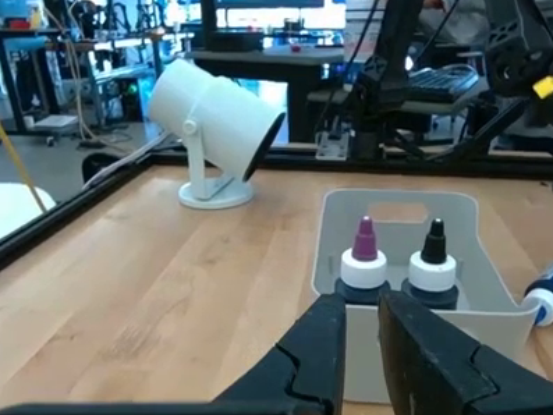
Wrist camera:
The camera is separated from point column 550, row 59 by 43.8 cm.
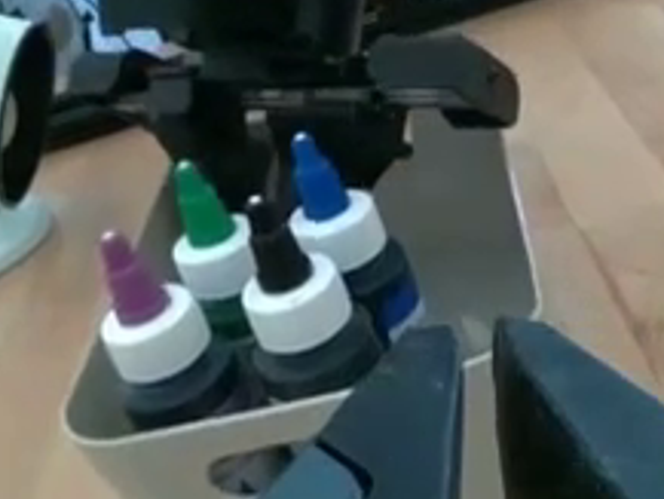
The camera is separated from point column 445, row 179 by 42.2 cm.
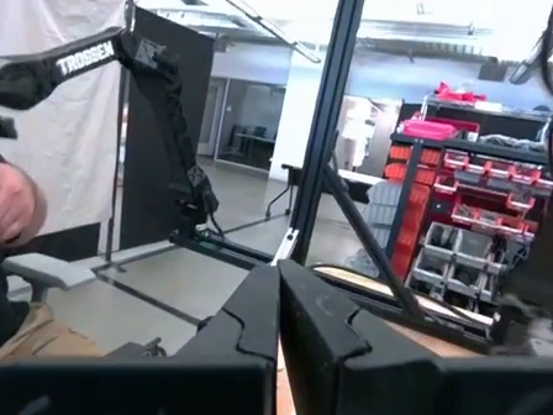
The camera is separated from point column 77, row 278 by 88.7 cm.
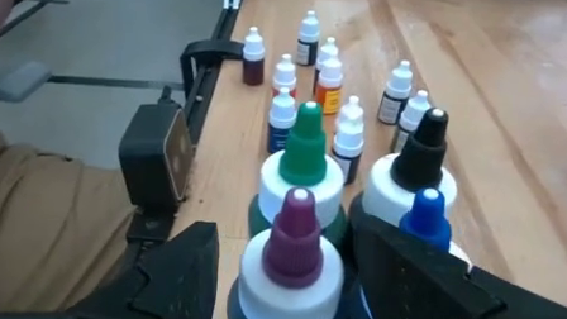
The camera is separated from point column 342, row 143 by 25.5 cm.
